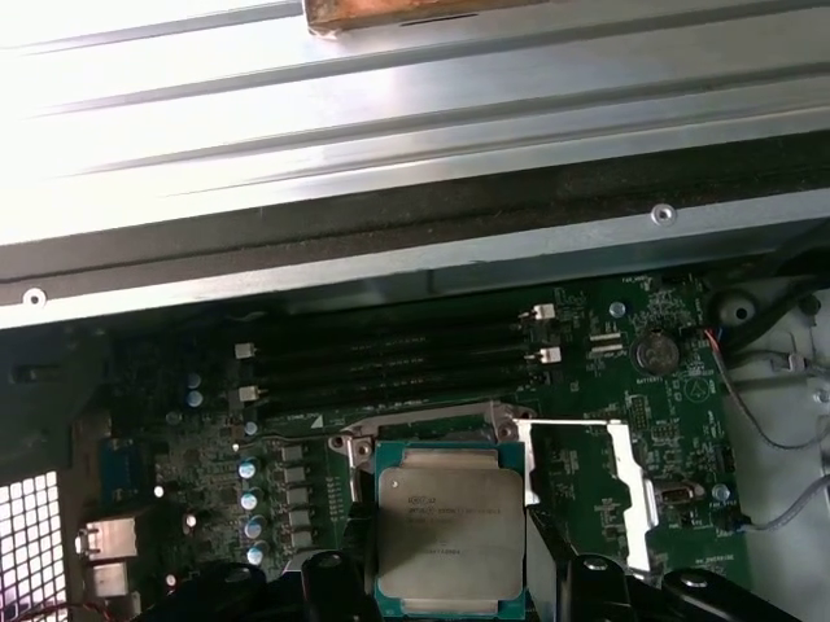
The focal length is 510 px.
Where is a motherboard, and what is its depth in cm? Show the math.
Position in the image: (257, 421)
Edge pixels: (110, 437), (726, 430)
Span in the image = sqrt((726 - 110)**2 + (437 - 430)**2) = 616 px
Physical span ~ 30.6 cm
Depth = focal length * physical span / span in the image = 510 * 30.6 / 616 = 25.3 cm
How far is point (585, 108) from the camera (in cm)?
28.4
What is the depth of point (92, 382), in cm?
21.2
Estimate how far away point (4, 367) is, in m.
0.169
